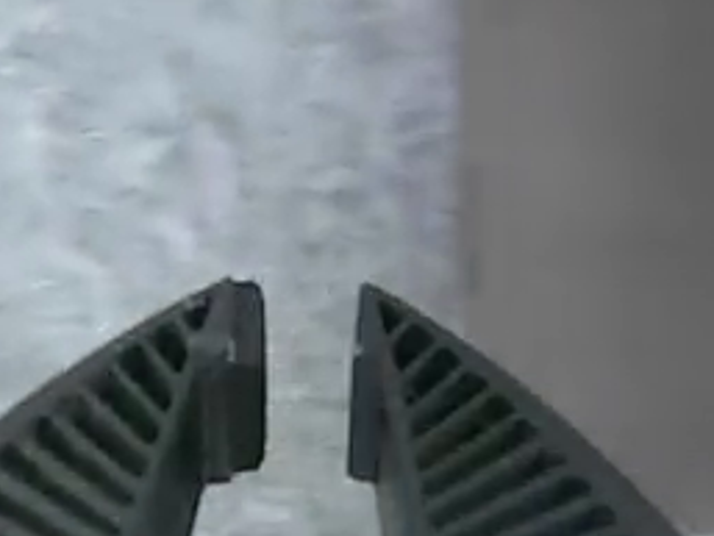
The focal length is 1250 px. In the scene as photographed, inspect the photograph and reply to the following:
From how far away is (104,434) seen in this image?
0.111 m

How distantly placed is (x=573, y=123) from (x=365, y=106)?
6.0cm

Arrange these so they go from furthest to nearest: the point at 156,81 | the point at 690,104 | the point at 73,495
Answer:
the point at 156,81 > the point at 690,104 > the point at 73,495

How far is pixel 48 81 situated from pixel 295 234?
0.203ft

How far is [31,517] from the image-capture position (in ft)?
0.324

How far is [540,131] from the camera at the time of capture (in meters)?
0.223

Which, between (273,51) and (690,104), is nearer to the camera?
(690,104)

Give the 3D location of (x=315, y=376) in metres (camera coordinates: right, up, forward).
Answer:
(-0.009, -0.023, 0.278)

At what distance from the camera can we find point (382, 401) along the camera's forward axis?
0.386ft

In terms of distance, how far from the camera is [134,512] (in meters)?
0.100

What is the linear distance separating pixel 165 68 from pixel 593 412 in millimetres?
113

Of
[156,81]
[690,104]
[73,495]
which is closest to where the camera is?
[73,495]

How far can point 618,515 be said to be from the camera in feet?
0.326

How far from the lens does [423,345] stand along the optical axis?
0.128 meters

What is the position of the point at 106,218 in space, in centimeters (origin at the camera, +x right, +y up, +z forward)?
(-5.3, 1.1, 26.8)

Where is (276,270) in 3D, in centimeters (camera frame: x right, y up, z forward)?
(-1.7, -0.1, 27.3)

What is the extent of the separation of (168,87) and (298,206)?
0.038 metres

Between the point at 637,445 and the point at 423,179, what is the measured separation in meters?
0.075

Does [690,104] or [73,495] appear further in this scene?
[690,104]

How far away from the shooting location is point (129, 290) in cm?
27.1

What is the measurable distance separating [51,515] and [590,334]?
0.471 feet

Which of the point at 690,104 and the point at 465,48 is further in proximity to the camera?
the point at 465,48

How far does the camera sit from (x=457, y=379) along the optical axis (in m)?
0.118
